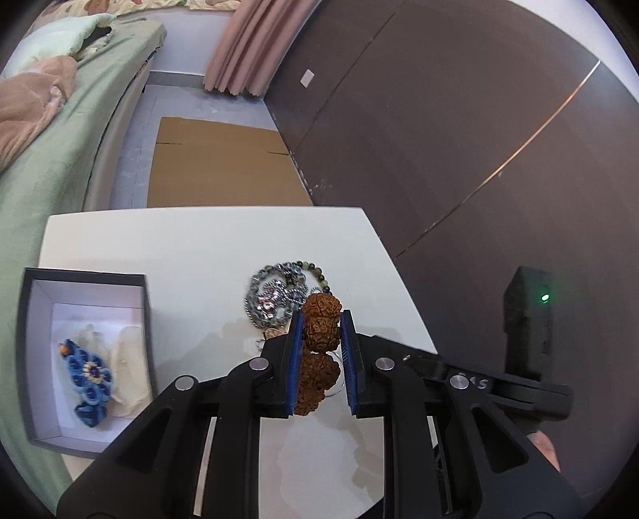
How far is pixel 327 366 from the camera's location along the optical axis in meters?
0.117

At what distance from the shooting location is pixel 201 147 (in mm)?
933

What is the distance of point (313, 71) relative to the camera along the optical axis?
1022 mm

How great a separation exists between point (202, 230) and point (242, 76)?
1.444m

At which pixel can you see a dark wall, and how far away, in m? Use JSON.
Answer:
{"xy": [459, 120], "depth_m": 0.543}

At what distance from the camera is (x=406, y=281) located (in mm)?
748

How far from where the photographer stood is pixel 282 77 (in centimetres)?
124.8

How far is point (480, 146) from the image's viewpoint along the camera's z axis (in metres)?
0.512

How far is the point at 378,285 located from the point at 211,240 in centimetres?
21.5

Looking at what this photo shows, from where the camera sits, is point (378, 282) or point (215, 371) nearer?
point (215, 371)

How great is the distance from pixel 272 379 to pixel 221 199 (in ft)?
2.878

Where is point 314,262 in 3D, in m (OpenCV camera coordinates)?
(-0.006, 0.007, 0.290)

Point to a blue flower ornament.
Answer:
(90, 379)

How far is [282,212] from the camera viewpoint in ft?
1.009

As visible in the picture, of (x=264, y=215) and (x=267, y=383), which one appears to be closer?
(x=267, y=383)

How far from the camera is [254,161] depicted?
3.446 feet

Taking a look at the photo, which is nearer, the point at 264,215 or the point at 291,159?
the point at 264,215

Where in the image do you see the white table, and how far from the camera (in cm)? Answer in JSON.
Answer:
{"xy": [200, 248], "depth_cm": 22.3}

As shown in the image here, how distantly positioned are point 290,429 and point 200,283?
154 mm

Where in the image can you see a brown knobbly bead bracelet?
(320, 335)

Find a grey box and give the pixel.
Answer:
[86, 359]

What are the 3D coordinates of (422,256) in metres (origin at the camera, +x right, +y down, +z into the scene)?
(0.310, 0.003, 0.697)
